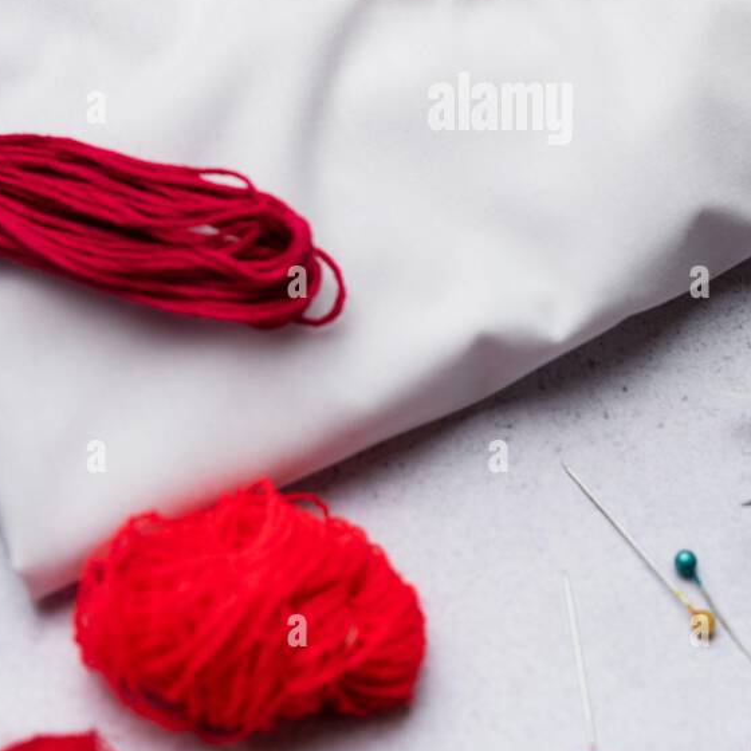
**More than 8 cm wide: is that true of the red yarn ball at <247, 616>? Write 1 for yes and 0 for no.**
0

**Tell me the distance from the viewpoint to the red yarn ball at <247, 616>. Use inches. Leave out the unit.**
17.5

